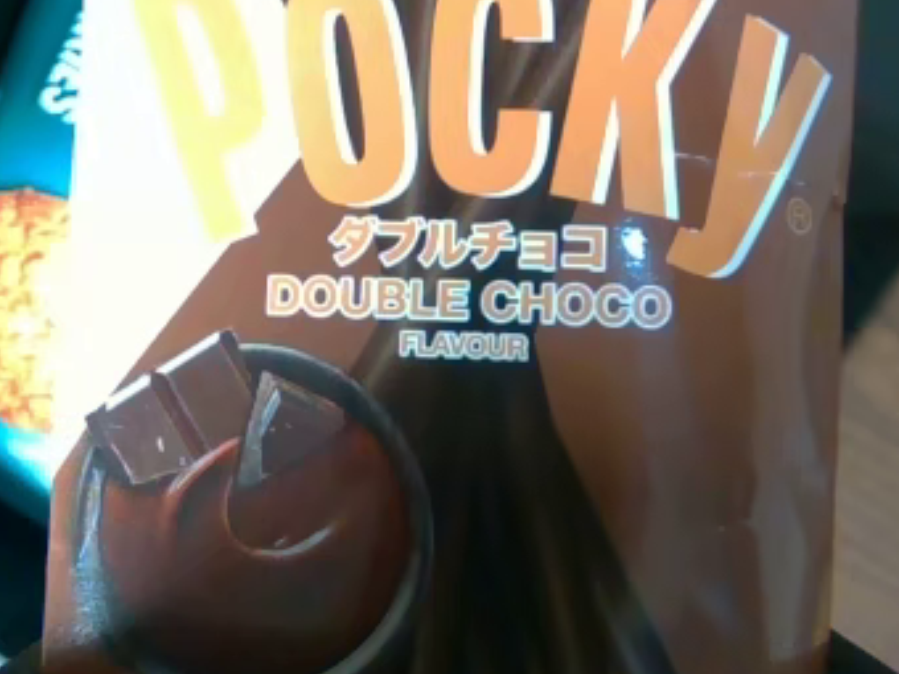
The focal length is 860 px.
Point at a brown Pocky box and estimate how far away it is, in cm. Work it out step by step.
Pixel: (450, 331)
Endpoints: (60, 364), (834, 398)
Span in pixels = sqrt((834 - 60)**2 + (398 - 364)**2) = 775 px
Real span ~ 7.3 cm
Depth = focal length * real span / span in pixels = 860 * 7.3 / 775 = 8.1 cm
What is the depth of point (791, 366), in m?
0.080
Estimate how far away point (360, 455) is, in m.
0.079
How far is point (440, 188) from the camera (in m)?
0.080
